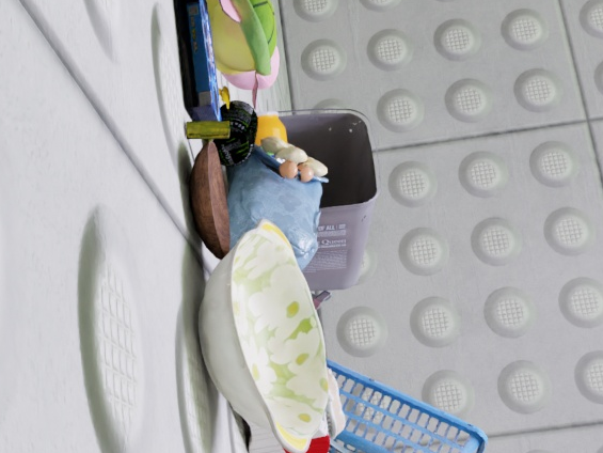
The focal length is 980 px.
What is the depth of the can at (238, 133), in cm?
110.8
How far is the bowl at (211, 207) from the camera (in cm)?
91.5
